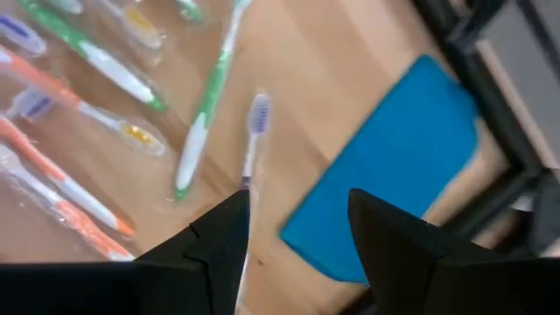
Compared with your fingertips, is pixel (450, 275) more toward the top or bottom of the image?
Bottom.
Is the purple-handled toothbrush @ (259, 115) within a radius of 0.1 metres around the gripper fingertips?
No.
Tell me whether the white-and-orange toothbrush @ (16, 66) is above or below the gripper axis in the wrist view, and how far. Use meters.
0.044 metres up.
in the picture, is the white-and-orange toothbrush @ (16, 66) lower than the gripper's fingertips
No.
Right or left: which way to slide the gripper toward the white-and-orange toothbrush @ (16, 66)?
Left.
